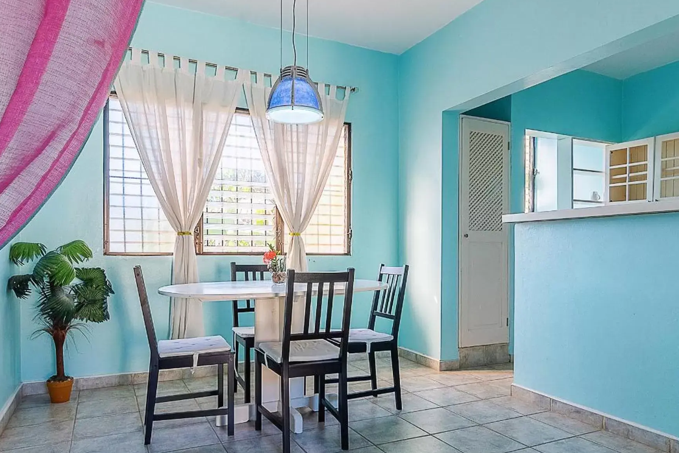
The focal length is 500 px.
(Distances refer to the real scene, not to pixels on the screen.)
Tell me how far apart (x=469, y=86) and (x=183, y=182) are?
2.39m

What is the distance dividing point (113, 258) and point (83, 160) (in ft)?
2.47

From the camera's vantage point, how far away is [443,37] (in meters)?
4.45

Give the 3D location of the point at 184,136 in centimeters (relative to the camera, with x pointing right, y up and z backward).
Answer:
(-121, 70, -395)

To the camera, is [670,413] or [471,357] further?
[471,357]

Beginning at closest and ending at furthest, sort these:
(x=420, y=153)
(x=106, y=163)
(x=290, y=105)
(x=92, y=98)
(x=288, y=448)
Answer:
(x=92, y=98) → (x=288, y=448) → (x=290, y=105) → (x=106, y=163) → (x=420, y=153)

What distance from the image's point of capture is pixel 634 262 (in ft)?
8.80

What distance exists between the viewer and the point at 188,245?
390 centimetres

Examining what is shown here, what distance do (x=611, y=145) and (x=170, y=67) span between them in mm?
4671

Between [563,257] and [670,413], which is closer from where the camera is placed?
[670,413]

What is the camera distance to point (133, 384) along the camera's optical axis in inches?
148

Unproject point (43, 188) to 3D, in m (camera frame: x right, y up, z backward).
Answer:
(-0.45, 0.06, -0.75)

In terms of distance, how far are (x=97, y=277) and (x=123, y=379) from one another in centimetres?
93

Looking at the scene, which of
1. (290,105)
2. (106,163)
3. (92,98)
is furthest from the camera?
(106,163)

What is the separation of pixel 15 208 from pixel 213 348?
6.93 ft

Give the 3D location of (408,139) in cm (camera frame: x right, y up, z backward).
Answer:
(66, 83, -489)

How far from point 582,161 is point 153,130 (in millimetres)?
4533

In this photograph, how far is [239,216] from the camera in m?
4.31

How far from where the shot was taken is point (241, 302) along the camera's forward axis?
4062 millimetres

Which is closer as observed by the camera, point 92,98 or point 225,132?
point 92,98

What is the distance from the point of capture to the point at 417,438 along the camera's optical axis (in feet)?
8.70

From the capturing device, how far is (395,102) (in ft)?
16.6

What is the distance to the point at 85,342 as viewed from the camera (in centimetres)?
366
